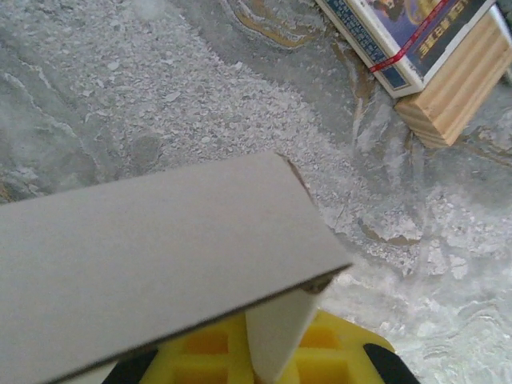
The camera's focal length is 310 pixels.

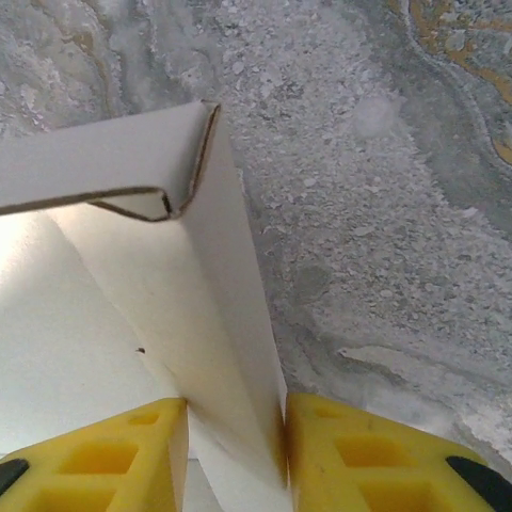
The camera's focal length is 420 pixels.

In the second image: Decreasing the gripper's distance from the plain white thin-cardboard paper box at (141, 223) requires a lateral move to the left.
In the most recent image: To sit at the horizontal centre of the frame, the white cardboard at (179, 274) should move right.
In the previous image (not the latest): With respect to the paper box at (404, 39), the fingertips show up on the left side of the frame.
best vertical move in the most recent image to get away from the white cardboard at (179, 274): down
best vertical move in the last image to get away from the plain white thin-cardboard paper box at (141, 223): down
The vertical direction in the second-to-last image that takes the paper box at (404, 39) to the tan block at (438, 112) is down.
